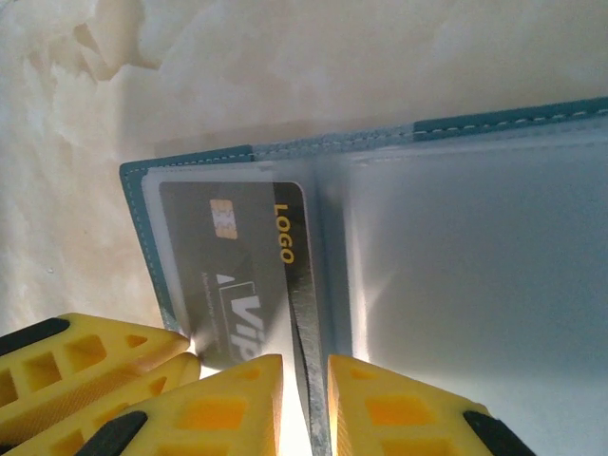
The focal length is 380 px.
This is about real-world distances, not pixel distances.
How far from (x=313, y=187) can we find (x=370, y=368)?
0.043 metres

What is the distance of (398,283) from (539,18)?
0.059 m

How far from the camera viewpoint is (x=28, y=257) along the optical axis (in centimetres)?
20.3

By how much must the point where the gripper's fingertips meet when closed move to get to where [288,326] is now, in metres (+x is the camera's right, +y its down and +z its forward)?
(-0.005, -0.010, 0.008)

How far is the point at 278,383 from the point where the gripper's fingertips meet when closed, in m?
0.015

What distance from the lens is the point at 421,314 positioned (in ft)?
0.282

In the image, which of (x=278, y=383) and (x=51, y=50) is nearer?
(x=278, y=383)

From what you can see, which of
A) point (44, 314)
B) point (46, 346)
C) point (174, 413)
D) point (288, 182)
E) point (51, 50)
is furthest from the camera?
point (44, 314)

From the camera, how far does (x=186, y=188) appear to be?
0.359ft

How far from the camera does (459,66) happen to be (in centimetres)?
7.7

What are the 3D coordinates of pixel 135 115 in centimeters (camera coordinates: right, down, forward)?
(-5.9, -4.1, 13.1)

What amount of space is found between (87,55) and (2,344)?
10.2 centimetres

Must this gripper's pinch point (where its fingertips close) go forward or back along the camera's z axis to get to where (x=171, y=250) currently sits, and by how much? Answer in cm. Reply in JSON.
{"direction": "forward", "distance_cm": 3.1}

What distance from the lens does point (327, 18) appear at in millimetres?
88

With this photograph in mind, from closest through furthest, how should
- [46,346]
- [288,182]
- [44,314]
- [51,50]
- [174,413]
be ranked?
[174,413], [288,182], [46,346], [51,50], [44,314]

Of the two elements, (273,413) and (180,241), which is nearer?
(273,413)

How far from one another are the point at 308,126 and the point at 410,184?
0.033 meters

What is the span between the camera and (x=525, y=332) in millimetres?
74

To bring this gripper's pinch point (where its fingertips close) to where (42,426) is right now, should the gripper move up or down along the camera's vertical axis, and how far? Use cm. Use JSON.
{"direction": "down", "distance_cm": 2.0}

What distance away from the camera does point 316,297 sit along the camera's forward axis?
3.71 inches

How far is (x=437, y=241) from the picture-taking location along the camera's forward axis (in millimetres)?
80

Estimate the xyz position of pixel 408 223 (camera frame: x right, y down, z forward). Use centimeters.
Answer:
(2.3, -0.2, 8.3)

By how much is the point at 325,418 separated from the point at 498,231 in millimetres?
69

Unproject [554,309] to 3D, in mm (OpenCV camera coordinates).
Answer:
(48, 15, 71)

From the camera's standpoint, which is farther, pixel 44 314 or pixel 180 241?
pixel 44 314

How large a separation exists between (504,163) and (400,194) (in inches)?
0.83

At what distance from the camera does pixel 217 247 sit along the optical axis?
10.9 centimetres
